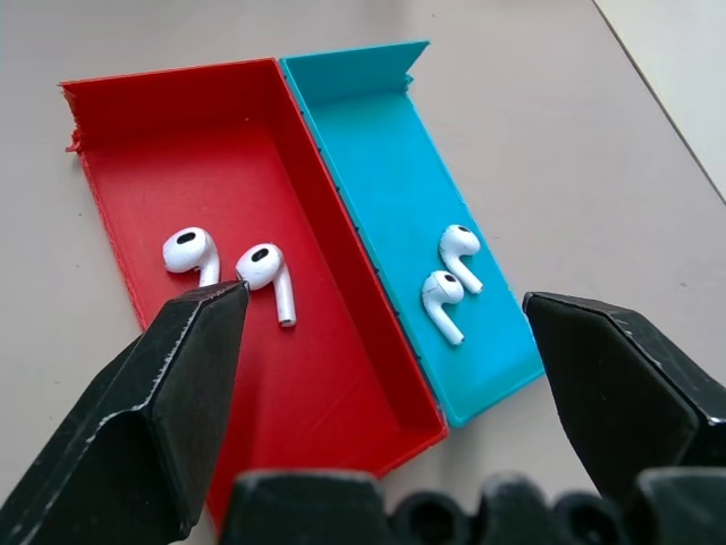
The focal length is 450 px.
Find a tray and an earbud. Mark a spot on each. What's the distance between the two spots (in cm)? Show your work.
Tray: pixel (208, 147), depth: about 17.4 cm
Earbud: pixel (261, 266), depth: about 15.2 cm
Offset across the image: about 5.3 cm
Depth offset = 17.4 - 15.2 = 2.2 cm
Straight-line distance = sqrt(offset across the image^2 + depth offset^2) = sqrt(5.3^2 + 2.2^2) = 5.7 cm
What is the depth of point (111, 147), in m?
0.160
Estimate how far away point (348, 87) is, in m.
0.198
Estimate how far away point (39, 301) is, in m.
0.141
